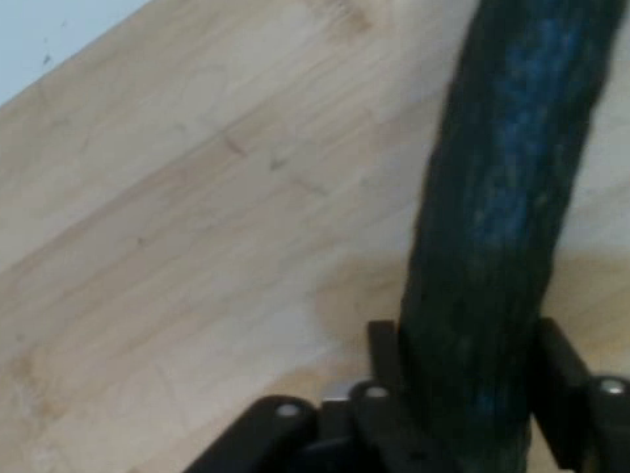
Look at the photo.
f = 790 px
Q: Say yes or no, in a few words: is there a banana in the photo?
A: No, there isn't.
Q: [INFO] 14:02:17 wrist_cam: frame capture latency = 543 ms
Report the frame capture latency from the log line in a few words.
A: 543 ms
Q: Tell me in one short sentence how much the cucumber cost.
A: I can't tell the cucumber's price from a photo.
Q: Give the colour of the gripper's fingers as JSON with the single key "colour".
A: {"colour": "black"}
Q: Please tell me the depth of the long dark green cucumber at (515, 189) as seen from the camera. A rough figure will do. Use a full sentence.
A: Along the camera's viewing axis, the long dark green cucumber at (515, 189) is 16 centimeters out.
